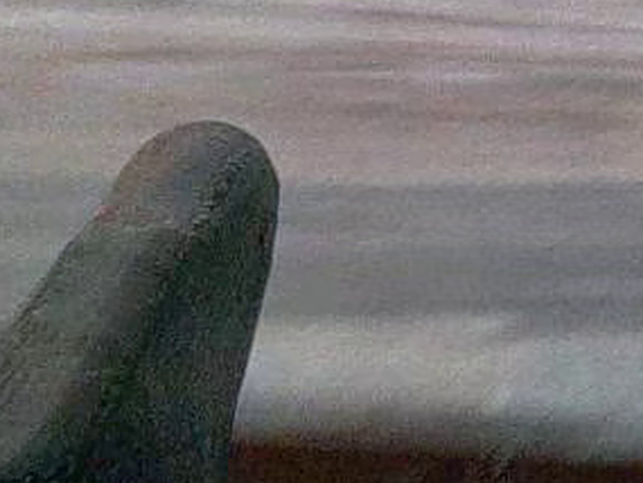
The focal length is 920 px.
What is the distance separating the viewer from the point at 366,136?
288 millimetres

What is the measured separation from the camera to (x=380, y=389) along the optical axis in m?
0.214

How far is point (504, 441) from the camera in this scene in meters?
0.211

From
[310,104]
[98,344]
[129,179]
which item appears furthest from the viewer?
[310,104]

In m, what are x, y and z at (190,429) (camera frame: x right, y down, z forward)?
(-0.010, 0.015, 0.082)

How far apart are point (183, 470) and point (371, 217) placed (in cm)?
17.7

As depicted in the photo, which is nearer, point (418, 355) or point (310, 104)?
point (418, 355)

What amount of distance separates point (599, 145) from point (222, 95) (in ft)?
0.406

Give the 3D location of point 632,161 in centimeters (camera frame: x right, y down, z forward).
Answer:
(10.0, -2.5, 28.5)

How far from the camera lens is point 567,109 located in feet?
1.017

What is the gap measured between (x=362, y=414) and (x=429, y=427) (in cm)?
1.5

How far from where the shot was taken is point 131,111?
0.292 metres

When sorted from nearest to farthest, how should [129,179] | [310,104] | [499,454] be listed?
[129,179]
[499,454]
[310,104]

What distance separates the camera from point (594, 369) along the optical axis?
0.709 feet

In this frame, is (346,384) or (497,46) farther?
(497,46)

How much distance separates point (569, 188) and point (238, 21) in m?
0.148

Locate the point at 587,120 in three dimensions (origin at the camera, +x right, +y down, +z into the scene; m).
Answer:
(0.091, -0.041, 0.305)

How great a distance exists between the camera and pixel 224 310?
0.090m

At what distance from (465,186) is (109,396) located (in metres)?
0.212

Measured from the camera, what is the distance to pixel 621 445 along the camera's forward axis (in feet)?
0.686

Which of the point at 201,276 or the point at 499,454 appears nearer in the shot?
the point at 201,276

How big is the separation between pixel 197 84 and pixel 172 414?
24.2cm

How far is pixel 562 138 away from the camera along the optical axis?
29.4 cm
